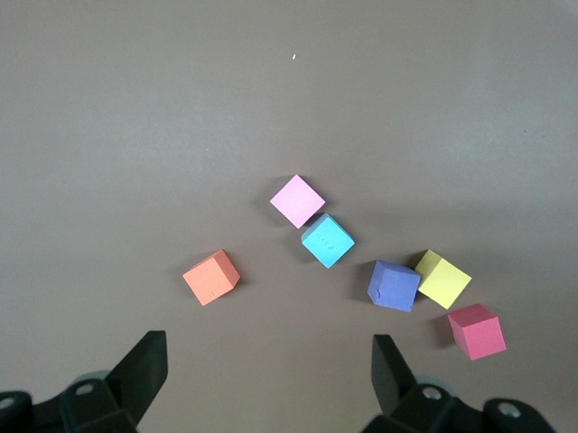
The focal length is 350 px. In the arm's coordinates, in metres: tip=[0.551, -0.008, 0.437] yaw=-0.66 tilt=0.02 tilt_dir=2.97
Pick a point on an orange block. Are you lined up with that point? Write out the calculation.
Orange block: pixel (213, 277)
Spot straight below the gripper: (290, 231)
Gap right in the image ~ -0.123 m
Gap up in the image ~ -0.064 m
Image right, in the arm's axes = (cos(yaw), sin(yaw)) = (cos(-0.66), sin(-0.66)) = (0.790, -0.613)
Image up, in the arm's axes = (-sin(yaw), cos(yaw)) = (0.613, 0.790)
Move = gap right * image right + gap up * image up = -0.123 * (0.790, -0.613) + (-0.064) * (0.613, 0.790) = (-0.136, 0.025) m
Target = tip + move = (0.551, -0.008) + (-0.136, 0.025) = (0.415, 0.017) m
Length of the move = sqrt((-0.136)**2 + 0.025**2) = 0.138 m
Lined up (within 0.02 m)? 0.138 >= 0.02, so no
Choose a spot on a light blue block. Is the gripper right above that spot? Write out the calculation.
Light blue block: pixel (326, 238)
Spot straight below the gripper: (290, 231)
Gap right in the image ~ 0.057 m
Gap up in the image ~ -0.005 m
Image right, in the arm's axes = (cos(yaw), sin(yaw)) = (cos(-0.66), sin(-0.66)) = (0.790, -0.613)
Image up, in the arm's axes = (-sin(yaw), cos(yaw)) = (0.613, 0.790)
Move = gap right * image right + gap up * image up = 0.057 * (0.790, -0.613) + (-0.005) * (0.613, 0.790) = (0.042, -0.039) m
Target = tip + move = (0.551, -0.008) + (0.042, -0.039) = (0.593, -0.047) m
Length of the move = sqrt(0.042**2 + (-0.039)**2) = 0.057 m
Lined up (within 0.02 m)? 0.057 >= 0.02, so no
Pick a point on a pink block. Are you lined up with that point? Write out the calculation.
Pink block: pixel (298, 202)
Spot straight below the gripper: (290, 231)
Gap right in the image ~ 0.015 m
Gap up in the image ~ 0.052 m
Image right, in the arm's axes = (cos(yaw), sin(yaw)) = (cos(-0.66), sin(-0.66)) = (0.790, -0.613)
Image up, in the arm's axes = (-sin(yaw), cos(yaw)) = (0.613, 0.790)
Move = gap right * image right + gap up * image up = 0.015 * (0.790, -0.613) + 0.052 * (0.613, 0.790) = (0.044, 0.032) m
Target = tip + move = (0.551, -0.008) + (0.044, 0.032) = (0.595, 0.024) m
Length of the move = sqrt(0.044**2 + 0.032**2) = 0.054 m
Lined up (within 0.02 m)? 0.054 >= 0.02, so no
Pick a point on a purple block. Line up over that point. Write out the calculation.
Purple block: pixel (394, 284)
Spot straight below the gripper: (290, 231)
Gap right in the image ~ 0.164 m
Gap up in the image ~ -0.082 m
Image right, in the arm's axes = (cos(yaw), sin(yaw)) = (cos(-0.66), sin(-0.66)) = (0.790, -0.613)
Image up, in the arm's axes = (-sin(yaw), cos(yaw)) = (0.613, 0.790)
Move = gap right * image right + gap up * image up = 0.164 * (0.790, -0.613) + (-0.082) * (0.613, 0.790) = (0.079, -0.165) m
Target = tip + move = (0.551, -0.008) + (0.079, -0.165) = (0.630, -0.173) m
Length of the move = sqrt(0.079**2 + (-0.165)**2) = 0.183 m
Already lined up (within 0.02 m)? 0.183 >= 0.02, so no
